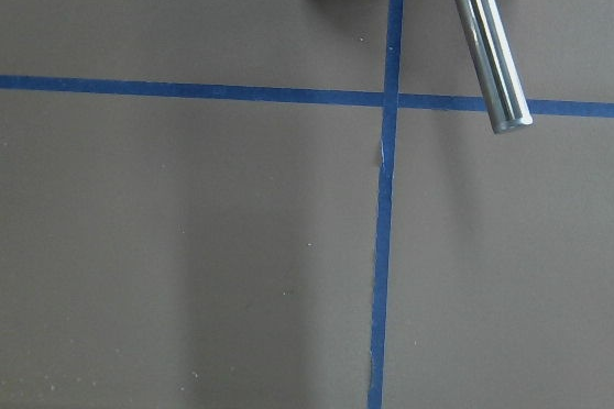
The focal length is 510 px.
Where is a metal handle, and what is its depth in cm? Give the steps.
Location: (507, 107)
Endpoints: (469, 43), (504, 33)
Size in the image = √((504 - 469)² + (43 - 33)²) = 36 px
Actual size ≈ 1.7 cm
Depth = focal length × actual size / size in the image = 510 × 1.7 / 36 = 24.1 cm
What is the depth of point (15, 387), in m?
0.364
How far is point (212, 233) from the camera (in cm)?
35.8
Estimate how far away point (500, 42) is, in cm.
24.3
